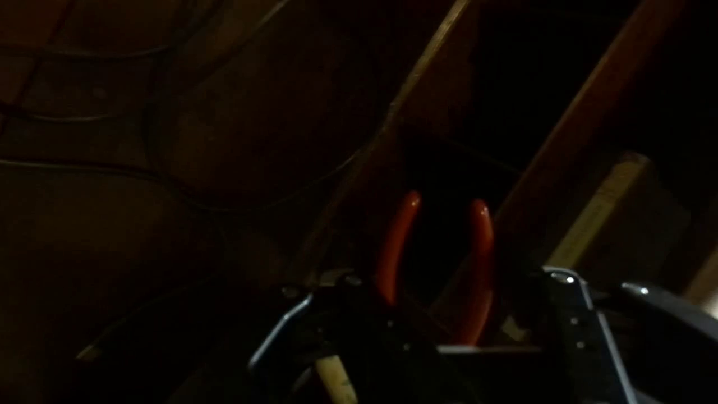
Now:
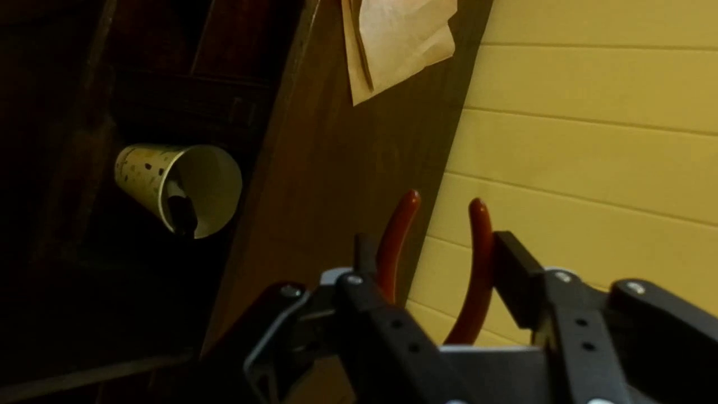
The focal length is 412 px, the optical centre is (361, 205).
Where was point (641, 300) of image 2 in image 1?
on the gripper
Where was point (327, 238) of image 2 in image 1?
out of view
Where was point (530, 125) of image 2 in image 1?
out of view
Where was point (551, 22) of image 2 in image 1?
out of view
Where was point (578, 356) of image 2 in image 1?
on the gripper
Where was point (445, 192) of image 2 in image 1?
out of view
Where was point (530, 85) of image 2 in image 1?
out of view
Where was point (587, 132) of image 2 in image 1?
out of view
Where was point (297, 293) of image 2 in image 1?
on the gripper
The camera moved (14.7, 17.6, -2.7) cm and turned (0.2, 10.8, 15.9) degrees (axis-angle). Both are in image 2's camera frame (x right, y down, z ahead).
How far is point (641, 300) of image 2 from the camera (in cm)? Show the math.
In image 1: it moves with the camera, so can't triangulate
Depth ≈ 11.1 cm
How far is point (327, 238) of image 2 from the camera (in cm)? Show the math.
In image 1: out of view, so can't triangulate
Depth ≈ 33.8 cm
